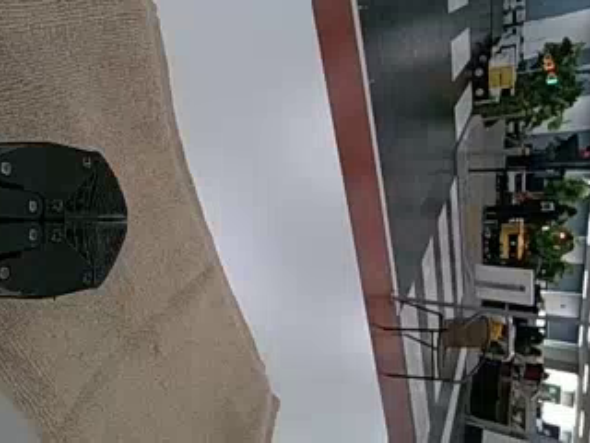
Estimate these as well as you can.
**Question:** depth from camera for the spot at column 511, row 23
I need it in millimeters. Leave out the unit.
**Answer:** 10888

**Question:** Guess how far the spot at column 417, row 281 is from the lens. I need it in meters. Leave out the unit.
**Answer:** 4.413

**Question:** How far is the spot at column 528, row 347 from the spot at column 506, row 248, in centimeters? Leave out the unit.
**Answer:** 195.4

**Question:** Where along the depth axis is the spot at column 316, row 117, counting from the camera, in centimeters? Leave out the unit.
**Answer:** 51.6

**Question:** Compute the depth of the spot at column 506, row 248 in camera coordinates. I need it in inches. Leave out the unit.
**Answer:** 327.5

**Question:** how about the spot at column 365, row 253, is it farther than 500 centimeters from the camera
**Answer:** No

